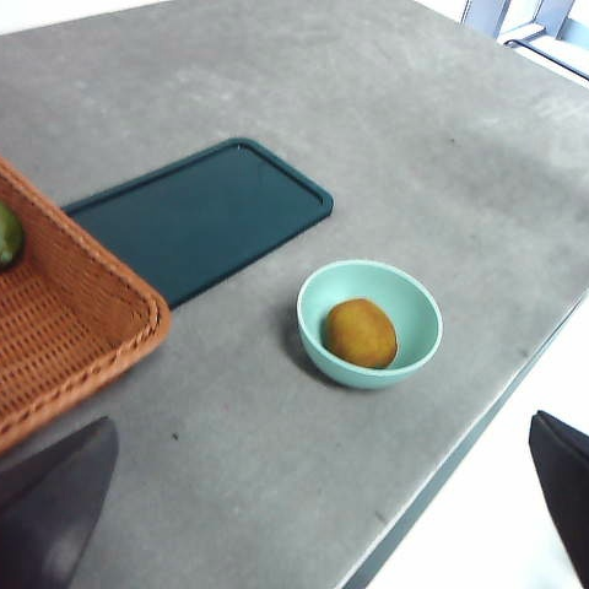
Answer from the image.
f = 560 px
[request] How far must the arm move sideways so the gripper is aligned with the mint-green bowl at (x=403, y=297), in metres?
[reply] 0.067 meters to the right
[request] Give me the range from the camera to the mint-green bowl at (x=403, y=297). In metres, please.
[reply] 0.493 meters
